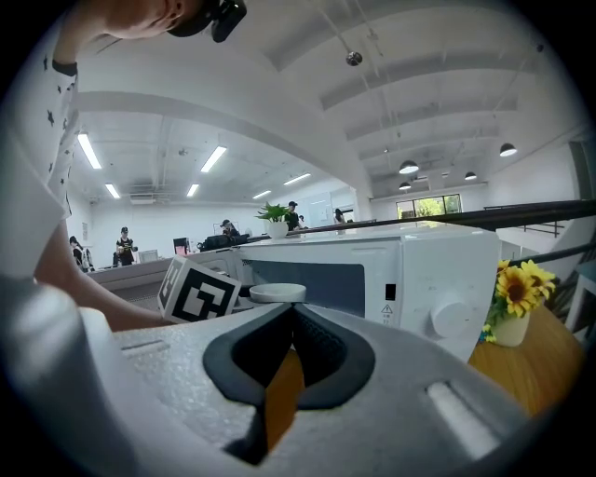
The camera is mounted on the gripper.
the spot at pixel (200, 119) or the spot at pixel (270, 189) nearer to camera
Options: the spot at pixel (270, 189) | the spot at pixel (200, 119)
the spot at pixel (200, 119)
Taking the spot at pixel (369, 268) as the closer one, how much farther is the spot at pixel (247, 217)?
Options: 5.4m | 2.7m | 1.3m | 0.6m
5.4m
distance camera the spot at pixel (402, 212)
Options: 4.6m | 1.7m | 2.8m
4.6m
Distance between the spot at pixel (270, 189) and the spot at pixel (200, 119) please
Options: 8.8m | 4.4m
4.4m
